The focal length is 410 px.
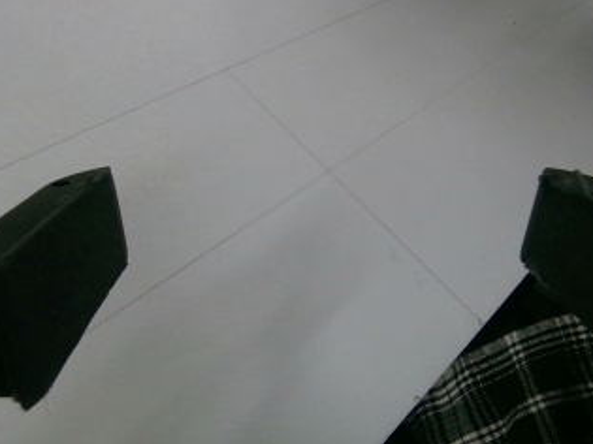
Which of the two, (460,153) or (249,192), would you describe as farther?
(460,153)

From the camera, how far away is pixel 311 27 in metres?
0.281

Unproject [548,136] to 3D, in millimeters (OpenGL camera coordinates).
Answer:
(165, 56, -265)

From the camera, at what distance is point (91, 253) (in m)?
0.078

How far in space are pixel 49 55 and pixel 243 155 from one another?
127 millimetres

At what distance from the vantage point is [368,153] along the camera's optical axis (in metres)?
0.233

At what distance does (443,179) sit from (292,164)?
87 millimetres

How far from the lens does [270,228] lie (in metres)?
0.199

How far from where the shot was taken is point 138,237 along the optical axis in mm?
185

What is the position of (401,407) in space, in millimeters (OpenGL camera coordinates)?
(43, -76, -168)

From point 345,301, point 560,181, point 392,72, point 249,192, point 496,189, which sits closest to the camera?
point 560,181

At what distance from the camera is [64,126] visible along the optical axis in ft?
0.682

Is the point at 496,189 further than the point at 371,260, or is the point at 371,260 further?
the point at 496,189

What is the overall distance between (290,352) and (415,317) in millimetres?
61

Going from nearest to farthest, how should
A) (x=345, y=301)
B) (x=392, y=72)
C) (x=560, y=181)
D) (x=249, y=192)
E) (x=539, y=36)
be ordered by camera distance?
(x=560, y=181)
(x=345, y=301)
(x=249, y=192)
(x=392, y=72)
(x=539, y=36)

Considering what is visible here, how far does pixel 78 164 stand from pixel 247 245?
0.304 ft

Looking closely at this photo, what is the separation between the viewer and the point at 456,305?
0.639 feet

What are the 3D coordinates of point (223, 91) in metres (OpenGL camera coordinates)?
(-0.043, 0.076, -0.238)

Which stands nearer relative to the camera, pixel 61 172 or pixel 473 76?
pixel 61 172

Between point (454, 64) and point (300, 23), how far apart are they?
4.41 inches

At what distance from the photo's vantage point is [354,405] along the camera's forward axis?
165mm

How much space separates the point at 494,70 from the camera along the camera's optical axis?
0.290 m

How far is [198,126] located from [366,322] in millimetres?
134
